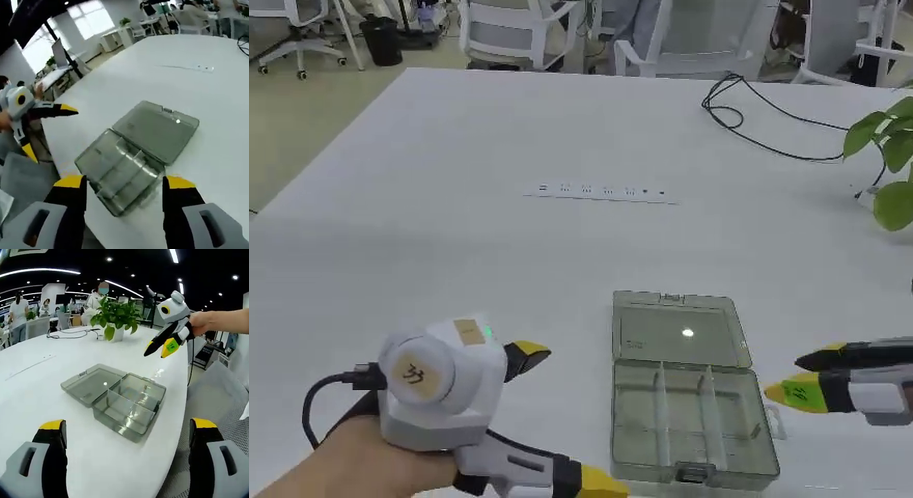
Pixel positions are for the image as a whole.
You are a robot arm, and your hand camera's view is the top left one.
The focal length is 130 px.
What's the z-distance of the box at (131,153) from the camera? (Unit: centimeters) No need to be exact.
27
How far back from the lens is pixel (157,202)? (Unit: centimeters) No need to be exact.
19
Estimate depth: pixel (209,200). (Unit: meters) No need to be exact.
0.15
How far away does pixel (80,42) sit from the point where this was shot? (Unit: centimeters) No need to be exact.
386
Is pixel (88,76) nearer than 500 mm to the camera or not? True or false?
False
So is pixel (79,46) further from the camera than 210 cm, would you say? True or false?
True
